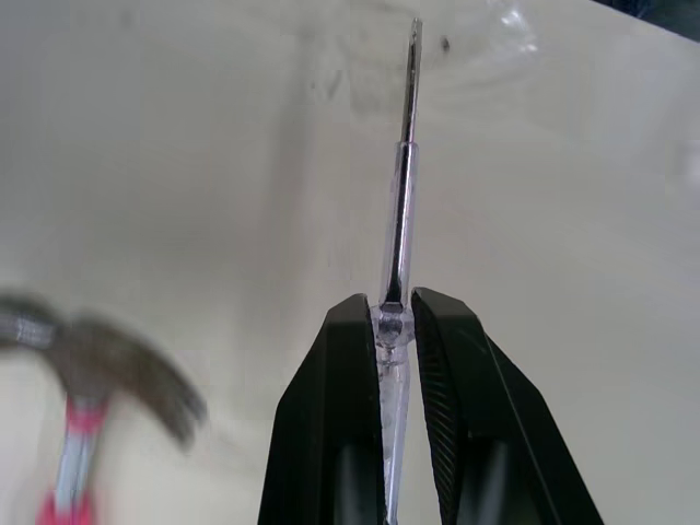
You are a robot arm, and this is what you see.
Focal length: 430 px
[INFO] sensor-to-screwdriver near <401, 186> distance: 11.6 cm
[INFO] the screwdriver near <401, 186> to the point at <196, 272> dist: 6.7 cm
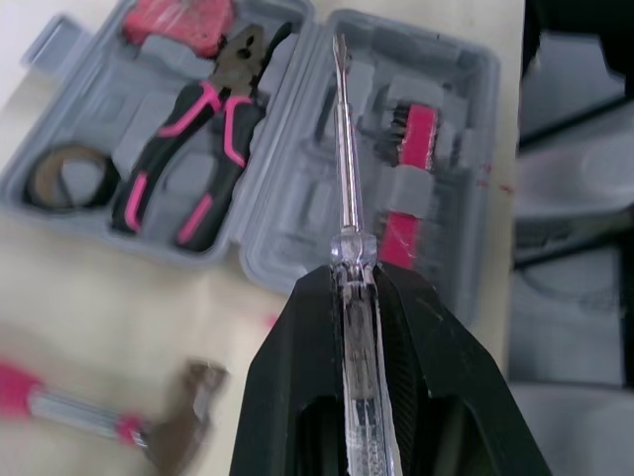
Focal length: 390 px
[INFO] sensor-to-point at <46, 404> distance: 17.1 cm
[INFO] the point at <43, 46> to the point at <377, 78> dist: 19.9 cm
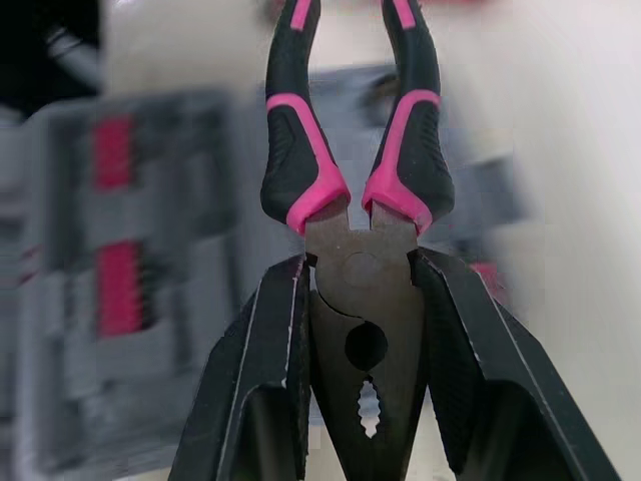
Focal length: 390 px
[INFO] sensor-to-pliers near <346, 191> distance: 9.5 cm
[INFO] the point at <308, 256> to the pliers near <346, 191> dist: 1.8 cm
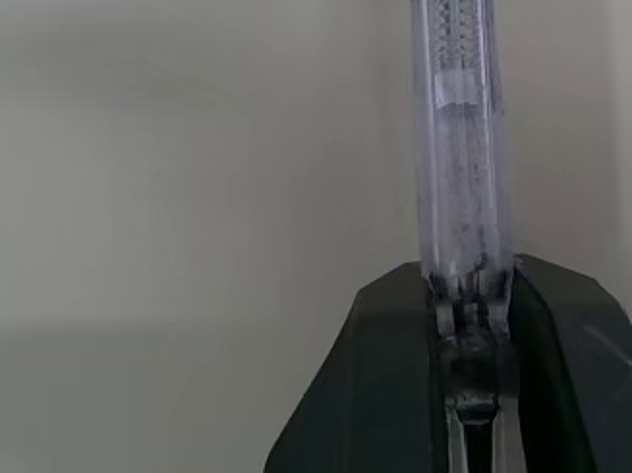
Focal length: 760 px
[INFO] sensor-to-point at <211, 360> distance: 10.2 cm
[INFO] the point at <491, 290> to the point at <211, 360> dist: 3.8 cm
